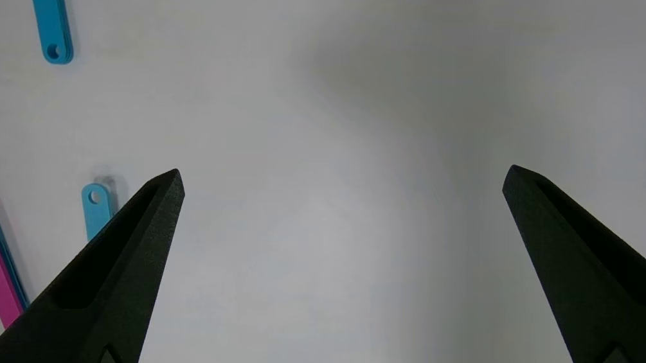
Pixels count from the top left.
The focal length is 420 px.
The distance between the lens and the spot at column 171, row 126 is 0.29 m.
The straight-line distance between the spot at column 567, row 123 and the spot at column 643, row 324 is 0.22 m.
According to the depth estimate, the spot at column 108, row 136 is 0.30 m from the camera.
